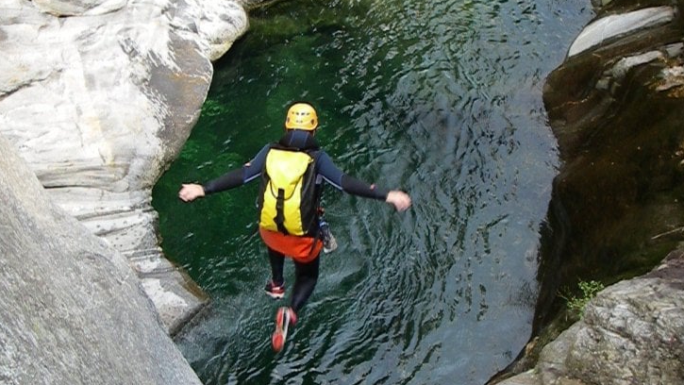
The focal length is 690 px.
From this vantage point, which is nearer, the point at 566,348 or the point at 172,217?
the point at 566,348

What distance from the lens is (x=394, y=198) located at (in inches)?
257

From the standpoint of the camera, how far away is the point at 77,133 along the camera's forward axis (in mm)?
10962

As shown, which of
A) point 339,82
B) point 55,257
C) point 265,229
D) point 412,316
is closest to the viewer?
point 55,257

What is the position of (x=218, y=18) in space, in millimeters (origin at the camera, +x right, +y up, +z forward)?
(-2702, 3807, 15066)

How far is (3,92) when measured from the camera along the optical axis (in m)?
11.1

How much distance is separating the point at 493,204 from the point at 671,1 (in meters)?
4.46

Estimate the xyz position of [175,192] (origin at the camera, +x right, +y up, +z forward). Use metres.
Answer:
(-2.71, 0.01, 11.28)

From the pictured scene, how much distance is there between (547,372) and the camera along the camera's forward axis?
608cm

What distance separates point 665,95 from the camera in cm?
886

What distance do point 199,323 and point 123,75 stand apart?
518cm

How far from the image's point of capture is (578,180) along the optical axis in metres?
9.30

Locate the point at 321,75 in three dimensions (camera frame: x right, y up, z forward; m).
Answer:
(-0.42, 2.40, 14.05)

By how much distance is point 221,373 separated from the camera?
8.23m

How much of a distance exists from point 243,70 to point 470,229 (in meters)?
6.84

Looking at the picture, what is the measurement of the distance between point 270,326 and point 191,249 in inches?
83.2

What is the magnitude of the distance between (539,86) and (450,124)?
2038 millimetres

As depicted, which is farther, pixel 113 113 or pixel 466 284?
pixel 113 113

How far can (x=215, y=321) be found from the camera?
8892 millimetres

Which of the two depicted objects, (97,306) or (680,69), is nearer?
(97,306)

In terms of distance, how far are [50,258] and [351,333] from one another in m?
3.92

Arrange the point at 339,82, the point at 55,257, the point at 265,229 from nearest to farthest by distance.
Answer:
the point at 55,257, the point at 265,229, the point at 339,82

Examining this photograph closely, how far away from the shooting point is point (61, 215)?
23.6 feet
